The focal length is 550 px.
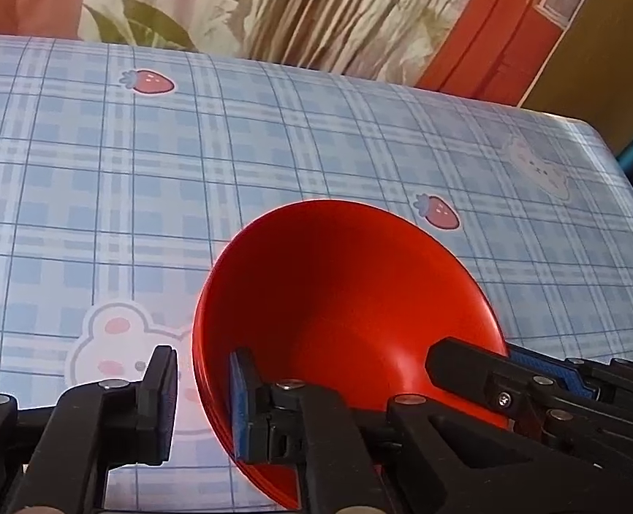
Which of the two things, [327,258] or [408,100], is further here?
[408,100]

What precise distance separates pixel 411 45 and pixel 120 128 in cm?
25.5

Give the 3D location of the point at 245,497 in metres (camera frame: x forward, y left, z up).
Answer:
(0.178, 0.022, -0.084)

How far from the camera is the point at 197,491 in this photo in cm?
17.3

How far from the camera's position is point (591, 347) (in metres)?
0.306

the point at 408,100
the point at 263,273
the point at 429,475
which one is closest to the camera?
the point at 429,475

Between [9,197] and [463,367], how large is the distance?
0.622 ft

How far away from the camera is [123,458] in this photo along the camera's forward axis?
9.4cm

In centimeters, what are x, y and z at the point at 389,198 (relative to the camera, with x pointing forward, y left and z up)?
(29.7, -4.0, 3.1)

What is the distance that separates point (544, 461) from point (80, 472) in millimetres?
68

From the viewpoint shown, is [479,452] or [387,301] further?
[387,301]

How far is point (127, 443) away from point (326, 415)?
3.7 cm

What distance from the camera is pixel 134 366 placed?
0.188m

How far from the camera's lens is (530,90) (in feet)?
1.474

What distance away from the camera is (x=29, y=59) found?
251mm

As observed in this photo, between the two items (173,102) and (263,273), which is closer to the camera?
(263,273)

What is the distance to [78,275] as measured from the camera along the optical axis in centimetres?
19.8

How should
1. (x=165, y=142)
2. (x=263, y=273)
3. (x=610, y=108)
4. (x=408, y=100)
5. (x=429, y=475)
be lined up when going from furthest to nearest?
(x=610, y=108) > (x=408, y=100) > (x=165, y=142) > (x=263, y=273) > (x=429, y=475)

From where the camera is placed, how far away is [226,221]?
0.243 m

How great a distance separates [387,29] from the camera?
15.53 inches

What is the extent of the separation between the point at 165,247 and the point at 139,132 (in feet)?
0.220

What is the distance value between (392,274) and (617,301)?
8.75 inches

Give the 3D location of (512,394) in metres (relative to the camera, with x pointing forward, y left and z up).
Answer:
(0.164, -0.064, -0.043)
